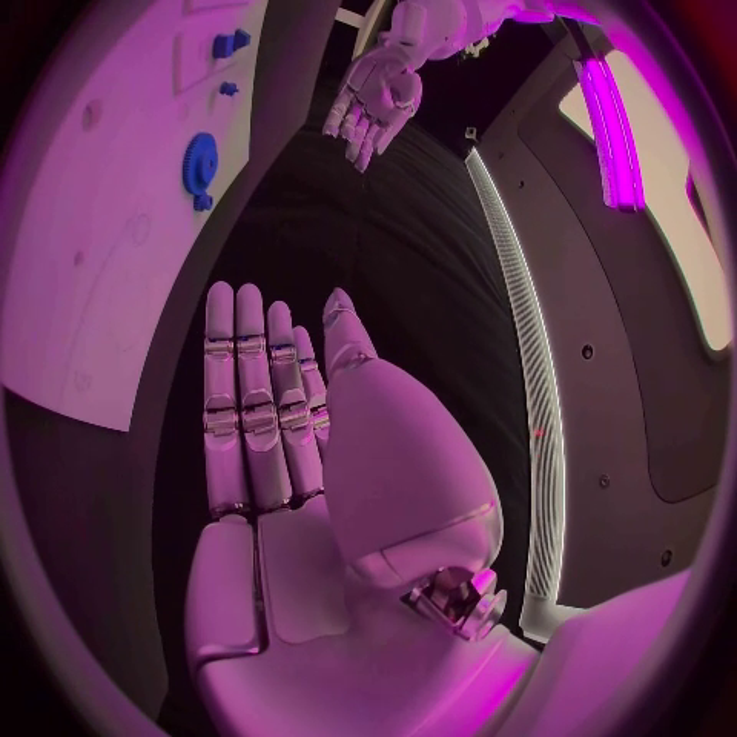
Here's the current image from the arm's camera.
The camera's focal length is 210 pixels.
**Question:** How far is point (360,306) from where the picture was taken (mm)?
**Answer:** Somewhere near 687 mm.

